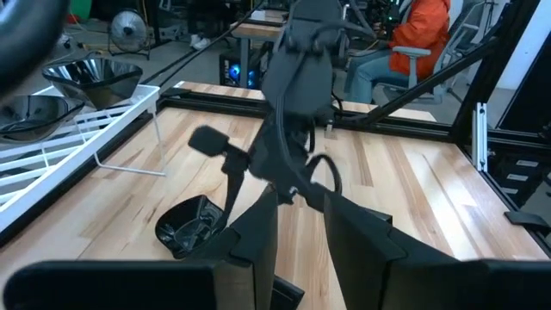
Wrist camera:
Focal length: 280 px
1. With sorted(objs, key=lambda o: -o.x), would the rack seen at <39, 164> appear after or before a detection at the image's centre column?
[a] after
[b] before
[a]
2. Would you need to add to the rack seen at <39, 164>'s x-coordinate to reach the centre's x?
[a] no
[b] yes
[b]
